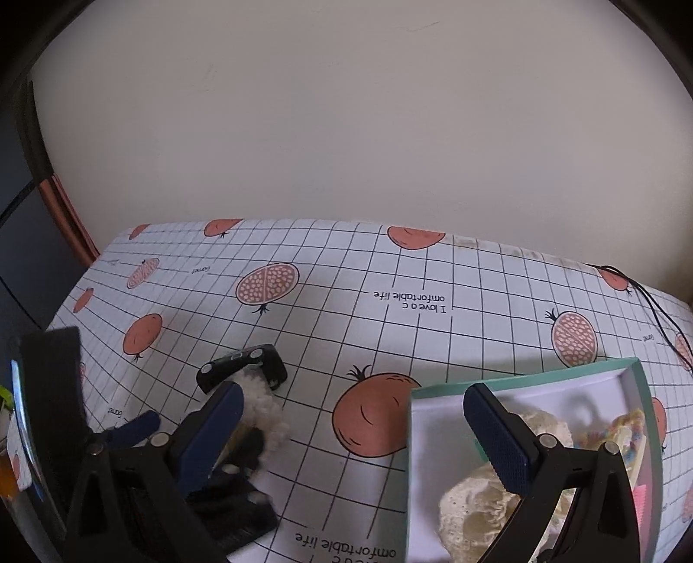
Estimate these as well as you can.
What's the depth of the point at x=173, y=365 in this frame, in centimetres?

About 22.2 cm

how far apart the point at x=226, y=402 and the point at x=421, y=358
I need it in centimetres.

About 15.5 cm

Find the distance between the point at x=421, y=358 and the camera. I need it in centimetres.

About 20.5 cm

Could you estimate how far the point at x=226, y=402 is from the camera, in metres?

About 0.090 m

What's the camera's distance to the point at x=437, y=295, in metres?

About 0.243 m

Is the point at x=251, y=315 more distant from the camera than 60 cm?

No

